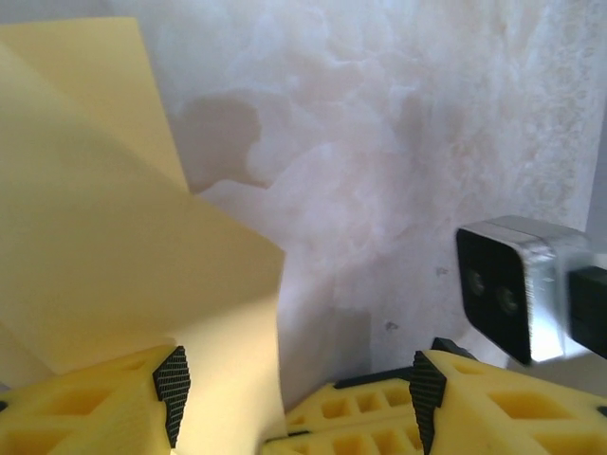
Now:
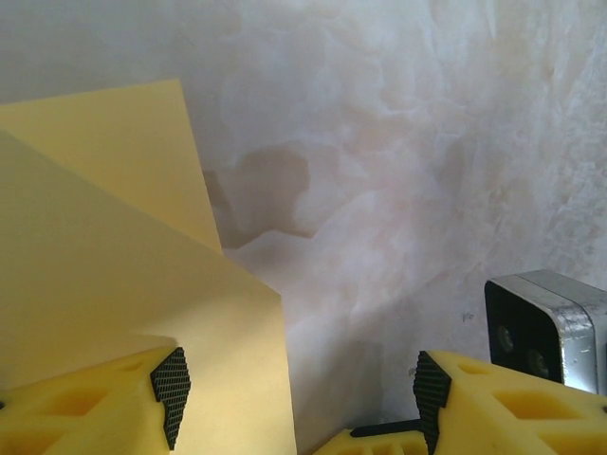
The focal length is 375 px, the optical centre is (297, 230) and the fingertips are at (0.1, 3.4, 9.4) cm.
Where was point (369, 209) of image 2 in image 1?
[327, 161]
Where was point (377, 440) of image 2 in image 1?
[359, 389]
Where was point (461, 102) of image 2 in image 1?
[413, 55]
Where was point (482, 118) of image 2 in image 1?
[437, 71]
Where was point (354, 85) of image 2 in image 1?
[298, 34]
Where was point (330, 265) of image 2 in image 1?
[291, 217]
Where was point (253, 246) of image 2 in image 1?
[209, 196]
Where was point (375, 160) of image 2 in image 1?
[327, 111]
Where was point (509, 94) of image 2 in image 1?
[463, 48]
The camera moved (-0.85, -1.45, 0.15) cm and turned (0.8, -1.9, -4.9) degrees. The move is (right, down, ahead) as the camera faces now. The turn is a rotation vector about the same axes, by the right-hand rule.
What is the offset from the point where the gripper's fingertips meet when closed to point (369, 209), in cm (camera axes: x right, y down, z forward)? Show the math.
Match in image 1: (327, 161)
Lens distortion: small
With the camera's turn undone = (327, 161) rotated by (-0.8, 1.9, 4.9) degrees = (345, 170)
Parallax in y = 170 - 209 = -39 px
Pixels from centre = 170 - 230 = -60 px
Depth = (focal length · move down - pixels from centre · move ahead) / parallax = (375 · (-1.45) - (-60) · 0.15) / (-39) = (-543.75 - (-9)) / (-39) = -534.75 / (-39) = 13.7 cm
Right of the camera = (x - centre x) · depth / focal length = (369 - 297) · 13.7 / 375 = 2.6 cm
Down from the camera = (y - centre y) · depth / focal length = (209 - 230) · 13.7 / 375 = -0.8 cm
Offset = (right, down, depth) - fingertips = (2.6, -0.8, 13.7) - (0.1, 3.4, 9.4) = (2.5, -4.2, 4.3) cm
Between the fingers? no
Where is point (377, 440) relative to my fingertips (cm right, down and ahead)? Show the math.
Match in image 1: (359, 389)
Lens distortion: small
With the camera's turn undone = (359, 389) rotated by (-0.8, 1.9, 4.9) degrees = (358, 401)
Parallax in y = 401 - 440 = -39 px
Pixels from centre = 401 - 230 = 171 px
Depth = (focal length · move down - pixels from centre · move ahead) / parallax = (375 · (-1.45) - 171 · 0.15) / (-39) = (-543.75 - 25.65) / (-39) = -569.4 / (-39) = 14.6 cm
Right of the camera = (x - centre x) · depth / focal length = (377 - 297) · 14.6 / 375 = 3.1 cm
Down from the camera = (y - centre y) · depth / focal length = (440 - 230) · 14.6 / 375 = 8.2 cm
Offset = (right, down, depth) - fingertips = (3.1, 8.2, 14.6) - (0.1, 3.4, 9.4) = (3.0, 4.8, 5.2) cm
Between the fingers? no
